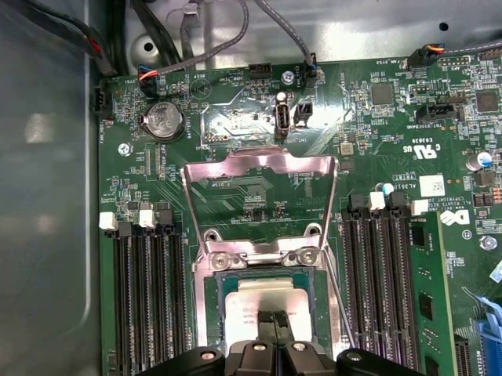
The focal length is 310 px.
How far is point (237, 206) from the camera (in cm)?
17.1
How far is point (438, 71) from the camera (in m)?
0.174
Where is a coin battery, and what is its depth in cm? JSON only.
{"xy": [161, 119], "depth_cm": 17.0}
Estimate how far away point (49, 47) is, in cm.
14.3
